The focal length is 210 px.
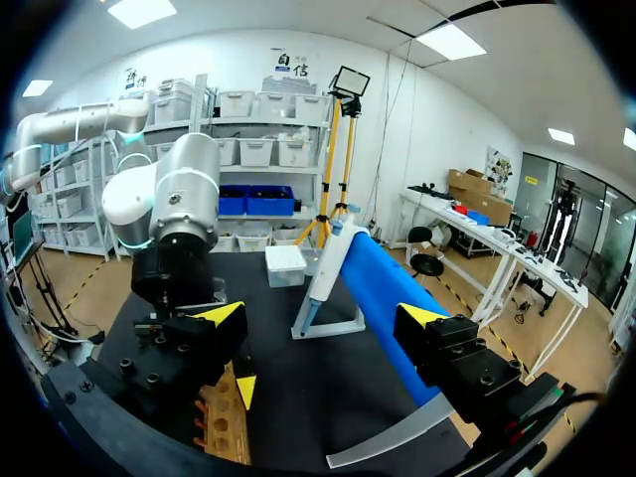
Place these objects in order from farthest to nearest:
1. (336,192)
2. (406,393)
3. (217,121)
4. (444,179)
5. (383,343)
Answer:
(444,179), (336,192), (217,121), (406,393), (383,343)

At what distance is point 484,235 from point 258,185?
2.259 meters

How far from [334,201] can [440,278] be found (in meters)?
1.548

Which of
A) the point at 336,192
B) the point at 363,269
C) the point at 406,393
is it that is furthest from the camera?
the point at 336,192

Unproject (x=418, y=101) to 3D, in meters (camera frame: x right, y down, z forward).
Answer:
(1.318, -1.778, 2.245)

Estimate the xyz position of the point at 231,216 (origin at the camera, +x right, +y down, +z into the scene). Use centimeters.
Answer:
(-79.1, -13.7, 169.8)

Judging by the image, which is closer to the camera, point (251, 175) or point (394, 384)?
point (394, 384)

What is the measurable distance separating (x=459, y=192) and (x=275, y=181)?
2.670 meters

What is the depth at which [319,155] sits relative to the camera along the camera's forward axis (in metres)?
2.078

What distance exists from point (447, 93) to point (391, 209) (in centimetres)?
211.6

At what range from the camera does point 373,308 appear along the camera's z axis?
8.07 inches

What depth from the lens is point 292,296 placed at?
20.98 inches

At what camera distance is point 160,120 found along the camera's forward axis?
48.71 inches

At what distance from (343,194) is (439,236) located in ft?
4.850

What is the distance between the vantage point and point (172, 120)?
1.280 metres

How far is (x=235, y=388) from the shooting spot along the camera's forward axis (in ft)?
0.696

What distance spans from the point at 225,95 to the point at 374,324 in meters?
1.842

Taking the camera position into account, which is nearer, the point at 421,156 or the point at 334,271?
the point at 334,271

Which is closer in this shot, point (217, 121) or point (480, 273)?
point (217, 121)

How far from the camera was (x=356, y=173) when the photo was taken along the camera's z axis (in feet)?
8.002

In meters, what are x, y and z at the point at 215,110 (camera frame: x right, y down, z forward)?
(-1.004, -1.134, 1.539)

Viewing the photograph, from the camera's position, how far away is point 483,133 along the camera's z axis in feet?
8.825

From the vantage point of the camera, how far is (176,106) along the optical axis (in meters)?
1.250
